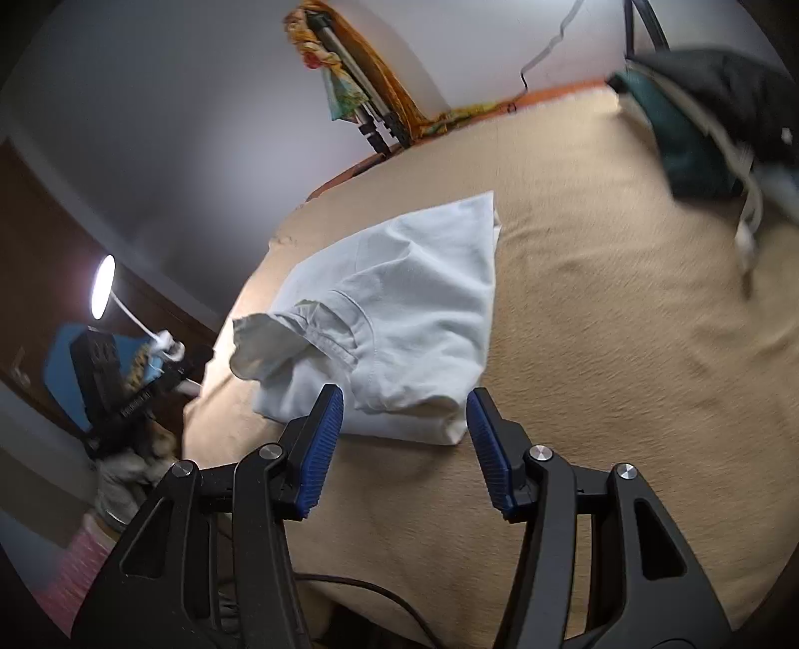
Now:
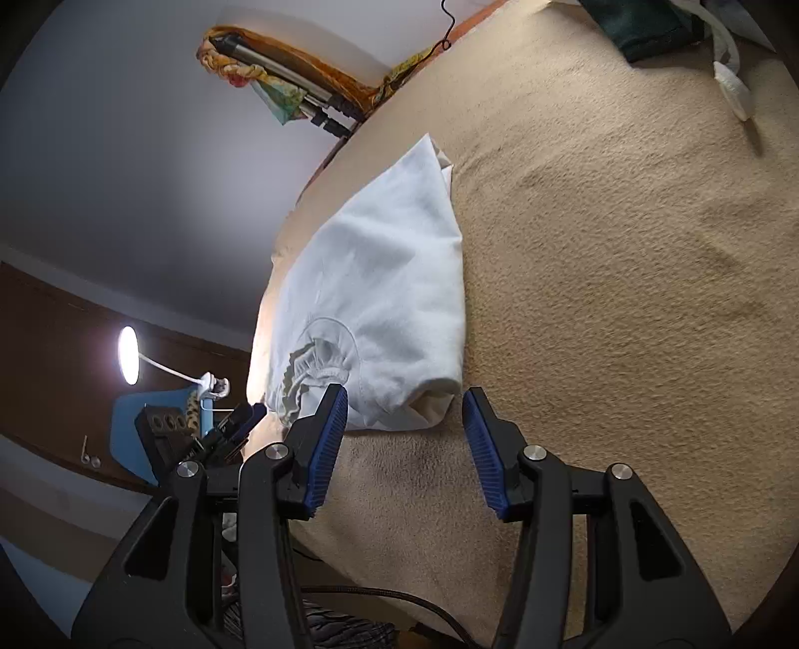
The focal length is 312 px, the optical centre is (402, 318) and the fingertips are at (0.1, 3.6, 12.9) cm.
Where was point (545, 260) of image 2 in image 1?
[570, 333]
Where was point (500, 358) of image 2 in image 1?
[518, 400]
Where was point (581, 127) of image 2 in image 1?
[621, 237]
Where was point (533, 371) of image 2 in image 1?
[545, 416]
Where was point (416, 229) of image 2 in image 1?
[460, 269]
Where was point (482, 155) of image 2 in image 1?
[532, 228]
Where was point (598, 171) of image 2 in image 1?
[625, 278]
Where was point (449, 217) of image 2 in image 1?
[491, 271]
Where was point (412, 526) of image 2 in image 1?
[397, 533]
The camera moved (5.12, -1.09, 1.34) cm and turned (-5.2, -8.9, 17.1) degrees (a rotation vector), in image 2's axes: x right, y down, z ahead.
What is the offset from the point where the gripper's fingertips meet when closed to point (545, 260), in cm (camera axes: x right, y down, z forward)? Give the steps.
Match in image 1: (570, 333)
Lens distortion: too large to triangulate
Depth by eye ≈ 13.0 cm
Right of the camera ≈ 6.5 cm
Down from the camera ≈ -2.6 cm
From the fingertips = (right, down, depth) - fingertips = (6.5, -2.6, 13.0) - (0.1, 3.6, 12.9) = (6.4, -6.2, 0.1) cm
Between the fingers? no
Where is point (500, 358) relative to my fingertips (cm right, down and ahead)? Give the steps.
Match in image 1: (518, 400)
Lens distortion: too large to triangulate
Depth by eye ≈ 13.6 cm
Right of the camera ≈ 4.5 cm
Down from the camera ≈ 1.8 cm
From the fingertips = (right, down, depth) - fingertips = (4.5, 1.8, 13.6) - (0.1, 3.6, 12.9) = (4.4, -1.8, 0.7) cm
Between the fingers? maybe
